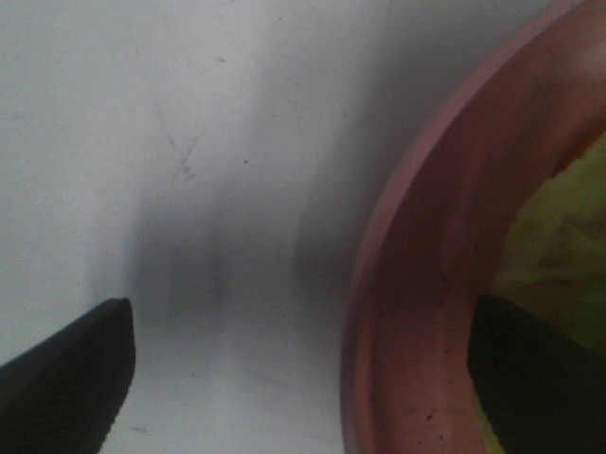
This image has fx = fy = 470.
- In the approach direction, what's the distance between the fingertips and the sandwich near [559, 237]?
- 0.006 m
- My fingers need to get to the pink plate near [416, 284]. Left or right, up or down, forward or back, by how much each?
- 0.031 m right, 0.007 m up, 0.012 m forward
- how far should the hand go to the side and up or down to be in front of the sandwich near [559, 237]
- 0.064 m right, 0.023 m up
